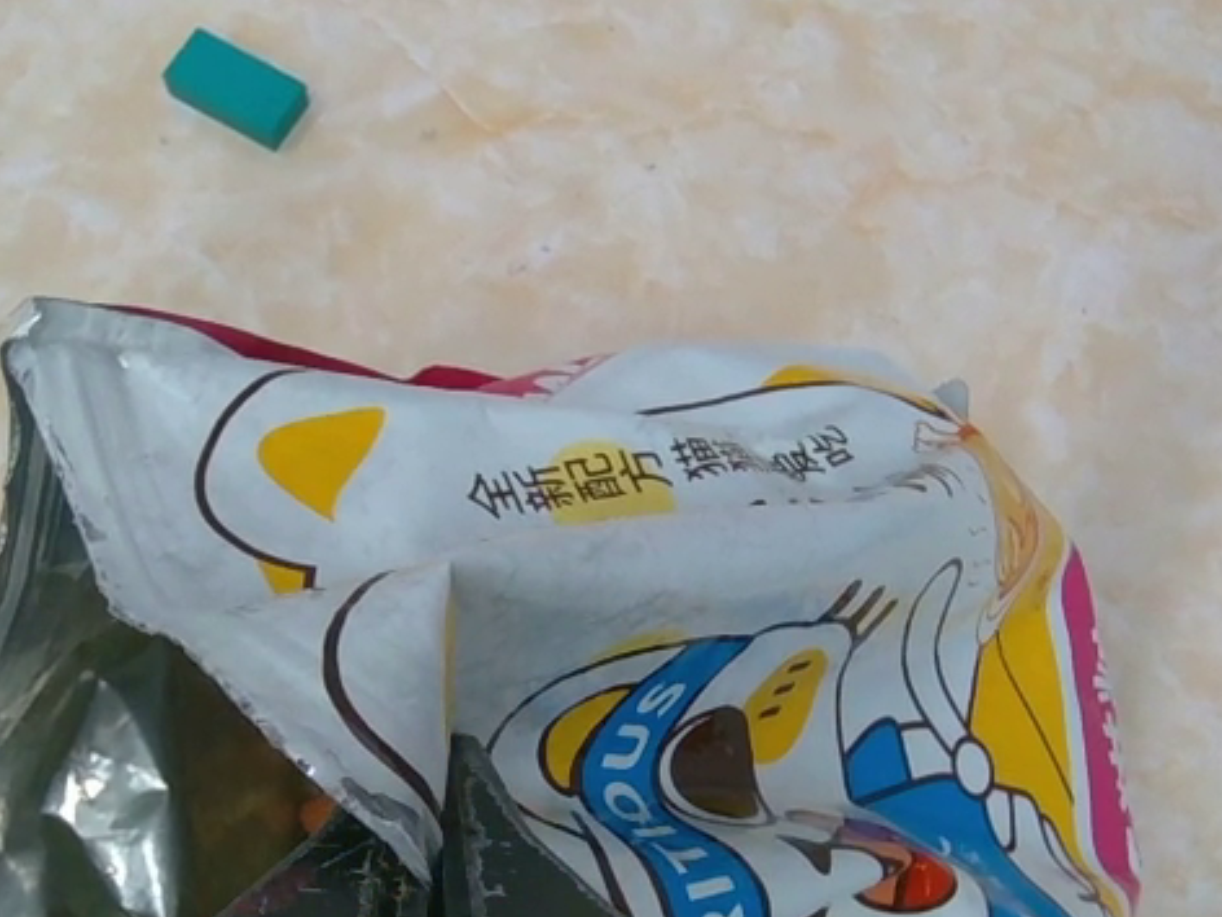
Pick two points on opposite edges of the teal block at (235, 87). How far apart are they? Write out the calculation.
Physical size ~ 5.3 cm
Endpoints: (176, 56), (297, 121)
Size in pixels = sqrt((297 - 176)**2 + (121 - 56)**2) = 137 px
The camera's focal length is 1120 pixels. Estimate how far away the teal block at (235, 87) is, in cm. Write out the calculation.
Distance = focal length * physical size / size in pixels = 1120 * 5.3 / 137 = 43.3 cm
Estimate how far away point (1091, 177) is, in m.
0.44
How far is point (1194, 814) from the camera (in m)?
0.39
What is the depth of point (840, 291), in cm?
42.4
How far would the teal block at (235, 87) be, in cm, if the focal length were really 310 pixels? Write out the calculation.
Distance = focal length * physical size / size in pixels = 310 * 5.3 / 137 = 12.0 cm
